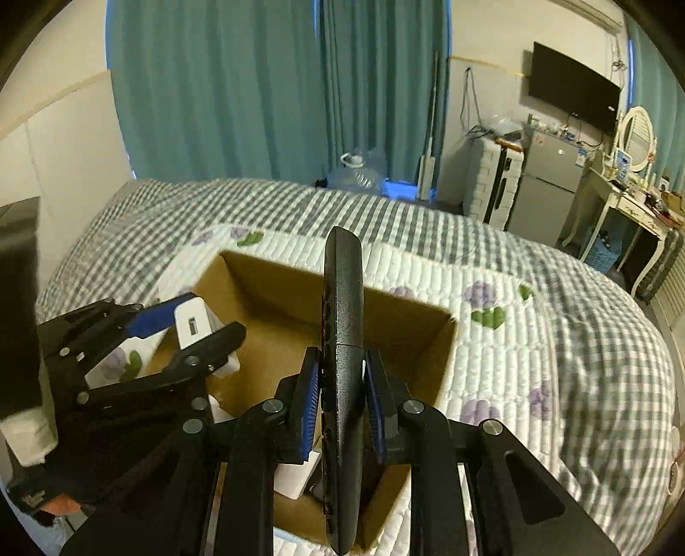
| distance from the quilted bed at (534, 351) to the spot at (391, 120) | 77.3 inches |
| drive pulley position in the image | drive pulley not visible |
